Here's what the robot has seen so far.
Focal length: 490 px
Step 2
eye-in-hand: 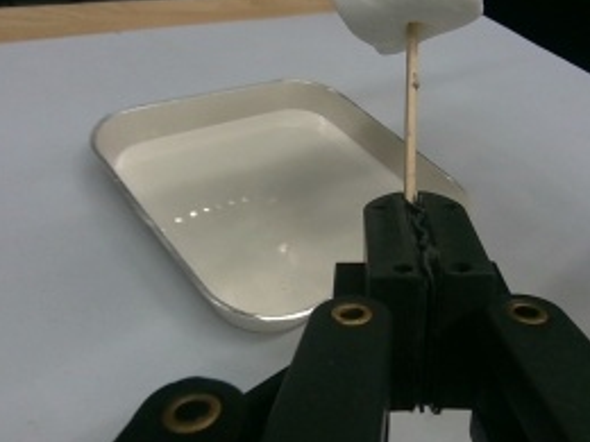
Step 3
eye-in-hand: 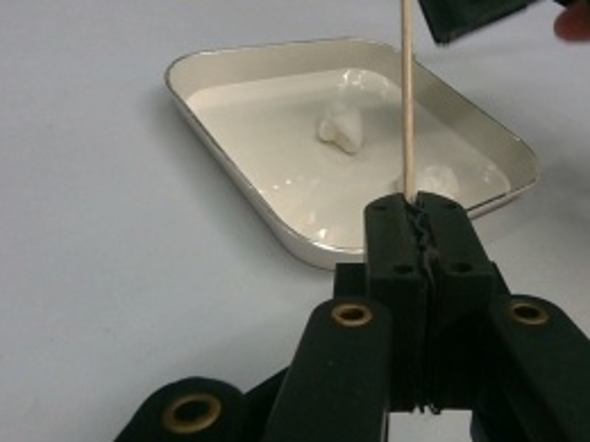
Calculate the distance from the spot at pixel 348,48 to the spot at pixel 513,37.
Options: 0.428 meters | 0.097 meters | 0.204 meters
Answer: 0.204 meters
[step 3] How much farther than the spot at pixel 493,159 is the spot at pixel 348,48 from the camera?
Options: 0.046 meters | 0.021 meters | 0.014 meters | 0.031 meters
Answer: 0.046 meters
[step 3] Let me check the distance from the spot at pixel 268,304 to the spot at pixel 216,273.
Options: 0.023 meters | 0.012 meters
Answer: 0.023 meters
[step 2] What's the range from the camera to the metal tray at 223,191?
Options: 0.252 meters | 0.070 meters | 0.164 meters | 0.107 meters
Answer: 0.252 meters
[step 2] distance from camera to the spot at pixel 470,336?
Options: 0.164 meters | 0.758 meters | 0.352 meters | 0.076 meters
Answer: 0.076 meters
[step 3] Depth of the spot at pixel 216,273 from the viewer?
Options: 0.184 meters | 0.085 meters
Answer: 0.184 meters
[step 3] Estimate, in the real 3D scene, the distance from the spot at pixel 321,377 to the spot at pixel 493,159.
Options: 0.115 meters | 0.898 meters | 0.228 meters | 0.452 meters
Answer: 0.228 meters
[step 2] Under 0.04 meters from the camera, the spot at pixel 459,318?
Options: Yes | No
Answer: No
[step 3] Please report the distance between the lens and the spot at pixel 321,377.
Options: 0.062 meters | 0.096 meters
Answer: 0.062 meters
